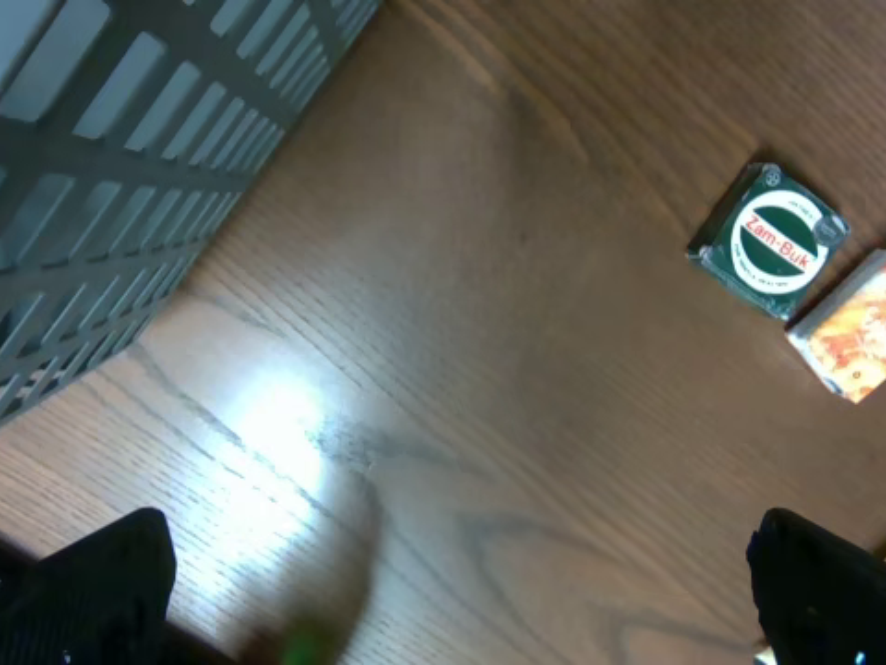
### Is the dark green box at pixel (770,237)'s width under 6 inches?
Yes.

